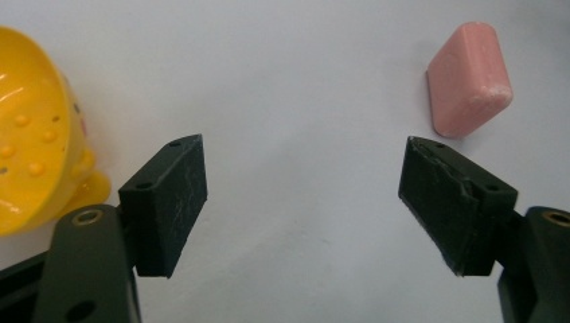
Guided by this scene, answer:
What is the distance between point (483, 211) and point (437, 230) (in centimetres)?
1.8

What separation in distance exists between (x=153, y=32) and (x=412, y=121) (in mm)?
230

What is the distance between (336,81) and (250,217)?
13.6 cm

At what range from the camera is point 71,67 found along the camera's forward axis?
0.22 m

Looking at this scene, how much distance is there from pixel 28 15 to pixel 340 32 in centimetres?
26.8

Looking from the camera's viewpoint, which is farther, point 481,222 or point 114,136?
point 114,136

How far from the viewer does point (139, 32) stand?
24.6 cm

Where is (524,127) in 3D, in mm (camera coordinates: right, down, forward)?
(207, -29, 247)

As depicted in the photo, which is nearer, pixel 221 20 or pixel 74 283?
pixel 74 283

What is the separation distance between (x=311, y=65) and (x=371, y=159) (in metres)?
0.10

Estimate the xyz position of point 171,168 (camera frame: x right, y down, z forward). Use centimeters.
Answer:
(-3.2, 0.2, 8.2)

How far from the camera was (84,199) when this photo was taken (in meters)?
0.17

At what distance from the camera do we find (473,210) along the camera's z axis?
7.2 cm

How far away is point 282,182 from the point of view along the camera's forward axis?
7.94 inches

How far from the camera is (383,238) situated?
19.2cm

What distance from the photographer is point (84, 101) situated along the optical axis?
0.697 ft

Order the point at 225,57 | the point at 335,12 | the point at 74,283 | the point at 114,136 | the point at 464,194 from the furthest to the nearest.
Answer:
1. the point at 335,12
2. the point at 225,57
3. the point at 114,136
4. the point at 464,194
5. the point at 74,283

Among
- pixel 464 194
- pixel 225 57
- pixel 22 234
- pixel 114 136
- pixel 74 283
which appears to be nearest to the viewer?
pixel 74 283

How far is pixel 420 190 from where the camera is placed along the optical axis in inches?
3.71

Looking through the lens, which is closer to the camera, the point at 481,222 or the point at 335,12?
the point at 481,222

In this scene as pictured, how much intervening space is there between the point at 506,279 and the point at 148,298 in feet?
0.55

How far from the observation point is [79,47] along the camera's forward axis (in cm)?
23.3

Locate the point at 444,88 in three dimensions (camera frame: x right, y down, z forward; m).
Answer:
(0.125, -0.057, 0.225)
